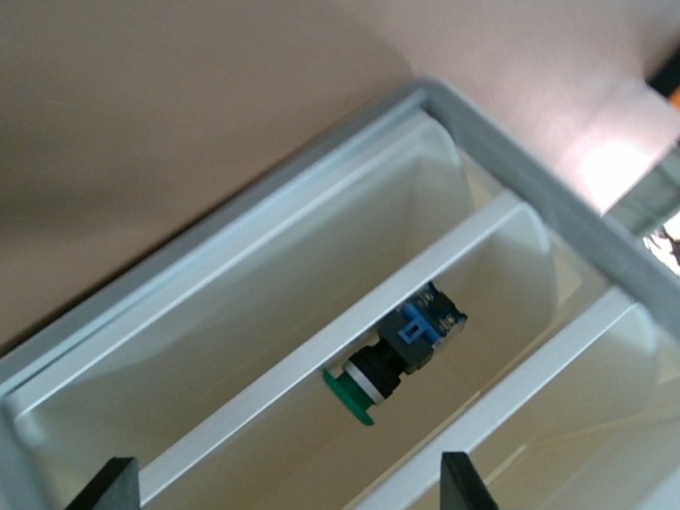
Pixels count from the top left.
Give me the difference in range between the spot at pixel (520, 53) and the spot at pixel (371, 175), the first being farther. Answer: Estimated 7.0 centimeters.
What is the distance between the camera and the spot at pixel (73, 294)? Answer: Depth: 23.6 centimeters.
Could you estimate how far the green-capped button @ (394, 353) is from the camera? Answer: Approximately 26.4 centimeters.
depth check: the spot at pixel (33, 113) beyond the spot at pixel (670, 318)? Answer: no
How much distance separates the camera from the spot at pixel (650, 258)? Answer: It's roughly 24.5 centimeters from the lens.
Find the depth of the spot at pixel (444, 85). Answer: It's roughly 28.0 centimeters from the lens.
